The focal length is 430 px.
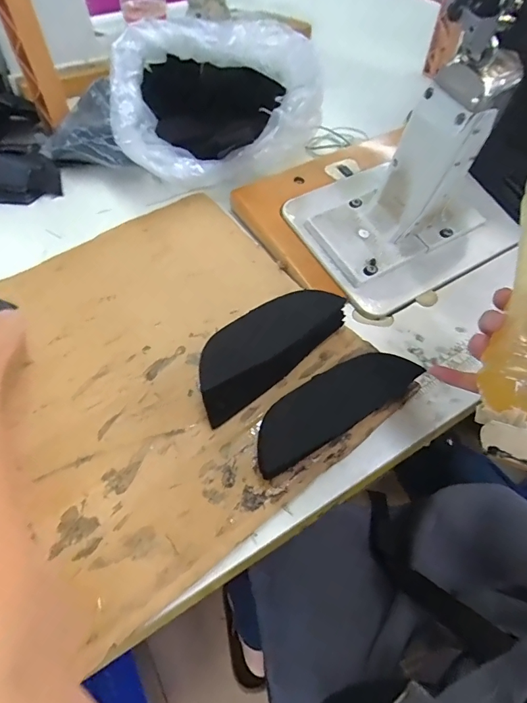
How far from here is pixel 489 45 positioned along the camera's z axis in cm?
30.8

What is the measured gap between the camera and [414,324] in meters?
0.43

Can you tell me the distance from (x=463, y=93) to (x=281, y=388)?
0.29 metres

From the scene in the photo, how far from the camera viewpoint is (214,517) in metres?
0.32

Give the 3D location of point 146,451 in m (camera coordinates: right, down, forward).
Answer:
(-0.094, 0.079, 0.345)

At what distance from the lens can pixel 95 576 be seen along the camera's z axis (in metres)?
0.30

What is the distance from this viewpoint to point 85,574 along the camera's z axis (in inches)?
11.67

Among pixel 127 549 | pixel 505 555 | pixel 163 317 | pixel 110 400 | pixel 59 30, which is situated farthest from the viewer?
pixel 59 30

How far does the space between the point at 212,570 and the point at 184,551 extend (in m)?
0.02

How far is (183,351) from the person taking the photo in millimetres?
399

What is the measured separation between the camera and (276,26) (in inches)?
20.04

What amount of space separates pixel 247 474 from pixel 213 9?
883mm

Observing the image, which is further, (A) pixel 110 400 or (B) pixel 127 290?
(B) pixel 127 290

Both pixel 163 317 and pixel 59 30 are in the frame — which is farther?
pixel 59 30

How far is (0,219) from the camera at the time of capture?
505 mm

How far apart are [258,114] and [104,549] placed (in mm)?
560

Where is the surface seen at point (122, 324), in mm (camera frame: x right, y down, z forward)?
(-137, -27, 416)

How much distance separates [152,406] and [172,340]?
0.07 metres

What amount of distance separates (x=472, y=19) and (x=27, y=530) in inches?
18.91

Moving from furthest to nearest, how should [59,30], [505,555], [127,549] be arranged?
[59,30] → [505,555] → [127,549]

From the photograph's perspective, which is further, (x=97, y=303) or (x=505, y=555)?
(x=505, y=555)

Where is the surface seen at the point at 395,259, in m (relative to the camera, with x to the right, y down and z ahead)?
(0.142, -0.100, 0.455)

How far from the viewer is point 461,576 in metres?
0.47
